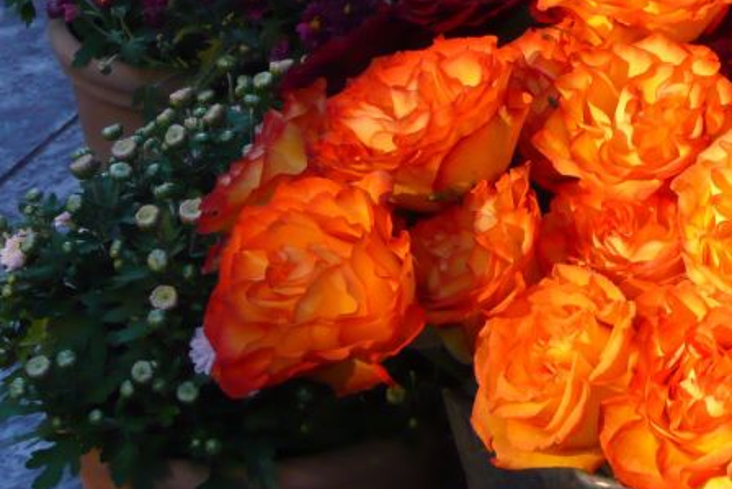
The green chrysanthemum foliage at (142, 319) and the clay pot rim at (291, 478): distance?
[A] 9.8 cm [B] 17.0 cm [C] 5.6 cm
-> A
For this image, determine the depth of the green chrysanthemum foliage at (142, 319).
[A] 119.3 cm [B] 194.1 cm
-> A
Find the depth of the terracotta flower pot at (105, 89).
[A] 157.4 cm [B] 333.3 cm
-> A
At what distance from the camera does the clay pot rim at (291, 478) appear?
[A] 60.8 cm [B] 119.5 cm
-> B
